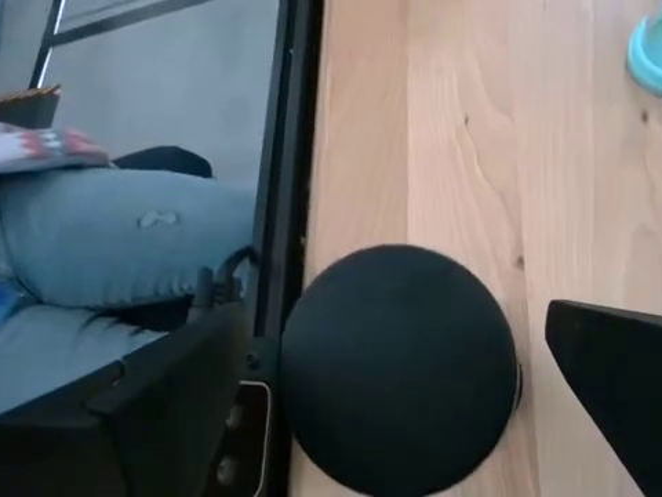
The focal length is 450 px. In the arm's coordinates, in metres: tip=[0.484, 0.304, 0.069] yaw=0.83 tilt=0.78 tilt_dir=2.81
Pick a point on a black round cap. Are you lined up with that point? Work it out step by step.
Black round cap: pixel (400, 372)
Where the gripper would land, going straight down: (404, 323)
Gap right in the image ≈ 0.005 m
Gap up in the image ≈ -0.013 m
Image right, in the arm's axes = (cos(yaw), sin(yaw)) = (cos(0.83), sin(0.83)) = (0.675, 0.738)
Image up, in the arm's axes = (-sin(yaw), cos(yaw)) = (-0.738, 0.675)
Move = gap right × image right + gap up × image up = 0.005 × (0.675, 0.738) + (-0.013) × (-0.738, 0.675) = (0.013, -0.005) m
Goal = tip + move = (0.484, 0.304) + (0.013, -0.005) = (0.497, 0.299) m
Length of the move = √(0.013² + (-0.005)²) = 0.014 m
Lined up (within 0.02 m)? 0.014 < 0.02, so yes
